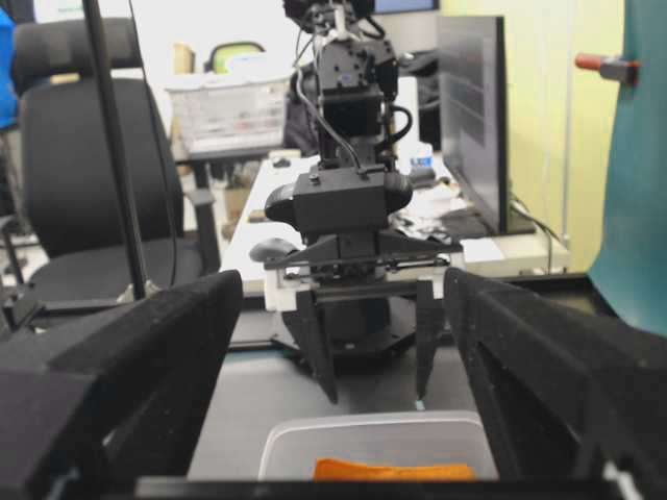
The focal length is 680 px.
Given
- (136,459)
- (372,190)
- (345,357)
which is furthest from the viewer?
(345,357)

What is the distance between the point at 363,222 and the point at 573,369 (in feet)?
1.157

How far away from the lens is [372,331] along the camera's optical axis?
0.774 m

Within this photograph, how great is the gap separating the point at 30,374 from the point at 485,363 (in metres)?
0.087

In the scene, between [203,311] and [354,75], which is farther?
[354,75]

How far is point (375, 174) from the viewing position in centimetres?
46.1

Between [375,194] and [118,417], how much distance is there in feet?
1.151

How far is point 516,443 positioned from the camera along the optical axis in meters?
0.121

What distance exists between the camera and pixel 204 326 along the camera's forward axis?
5.57 inches

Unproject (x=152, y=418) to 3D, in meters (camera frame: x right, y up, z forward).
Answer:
(-0.031, -0.028, 0.120)

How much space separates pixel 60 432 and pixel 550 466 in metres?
0.078

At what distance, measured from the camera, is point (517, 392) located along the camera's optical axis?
0.126 m

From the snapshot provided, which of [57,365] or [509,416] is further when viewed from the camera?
[509,416]

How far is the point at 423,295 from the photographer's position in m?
0.447

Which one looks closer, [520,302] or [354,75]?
[520,302]

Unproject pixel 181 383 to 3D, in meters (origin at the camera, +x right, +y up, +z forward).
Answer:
(-0.028, -0.024, 0.130)

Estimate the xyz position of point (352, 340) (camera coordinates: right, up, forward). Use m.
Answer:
(0.026, -0.091, 0.765)

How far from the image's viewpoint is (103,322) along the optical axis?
10.9cm

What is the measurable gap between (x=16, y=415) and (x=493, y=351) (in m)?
0.087

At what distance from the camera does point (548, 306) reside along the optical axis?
0.116 m

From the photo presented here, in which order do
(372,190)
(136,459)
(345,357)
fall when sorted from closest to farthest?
(136,459) → (372,190) → (345,357)

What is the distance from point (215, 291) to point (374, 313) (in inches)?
24.93

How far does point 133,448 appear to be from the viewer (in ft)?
0.381
